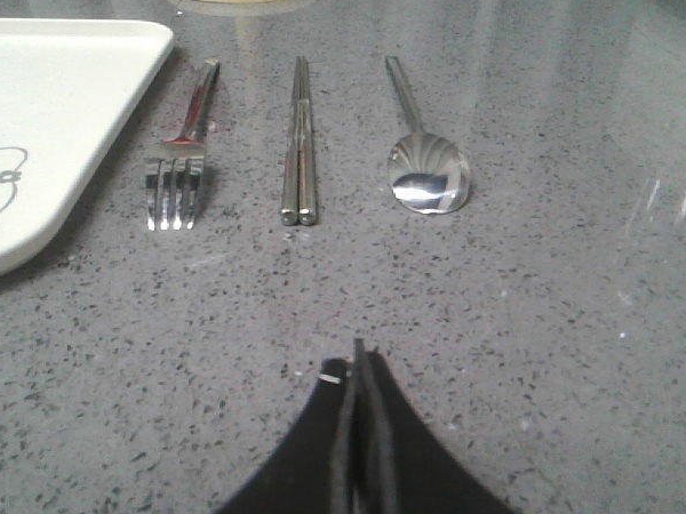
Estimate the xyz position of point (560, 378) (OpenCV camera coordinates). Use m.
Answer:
(0.065, 0.036, 0.169)

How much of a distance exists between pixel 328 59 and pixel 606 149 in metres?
0.186

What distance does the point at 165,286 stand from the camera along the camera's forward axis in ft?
0.648

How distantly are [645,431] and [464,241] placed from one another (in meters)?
0.091

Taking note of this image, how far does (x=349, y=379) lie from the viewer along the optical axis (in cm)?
10.1

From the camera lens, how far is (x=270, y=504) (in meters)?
0.067

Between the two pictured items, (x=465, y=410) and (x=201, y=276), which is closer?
(x=465, y=410)

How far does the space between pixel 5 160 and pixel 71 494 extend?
181 millimetres

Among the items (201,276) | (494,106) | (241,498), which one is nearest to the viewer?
(241,498)

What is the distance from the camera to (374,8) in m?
0.471

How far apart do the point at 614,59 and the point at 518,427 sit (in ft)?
1.051

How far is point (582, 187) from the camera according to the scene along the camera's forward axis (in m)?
0.252

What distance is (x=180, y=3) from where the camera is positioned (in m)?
0.472

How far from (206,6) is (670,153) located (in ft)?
1.211

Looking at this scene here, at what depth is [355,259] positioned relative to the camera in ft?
0.691

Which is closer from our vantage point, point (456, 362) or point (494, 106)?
point (456, 362)

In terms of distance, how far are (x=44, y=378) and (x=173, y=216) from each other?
0.268 feet

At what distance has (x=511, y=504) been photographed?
0.455 ft

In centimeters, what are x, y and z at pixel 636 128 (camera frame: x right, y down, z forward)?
(15.6, -6.8, 30.0)

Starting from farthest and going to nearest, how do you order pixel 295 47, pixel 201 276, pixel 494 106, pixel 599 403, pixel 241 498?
pixel 295 47 > pixel 494 106 > pixel 201 276 > pixel 599 403 > pixel 241 498

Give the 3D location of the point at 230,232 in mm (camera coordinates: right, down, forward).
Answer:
(-44, -10, 222)

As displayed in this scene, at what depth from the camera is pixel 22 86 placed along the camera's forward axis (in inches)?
12.82

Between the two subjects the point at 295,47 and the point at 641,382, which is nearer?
the point at 641,382
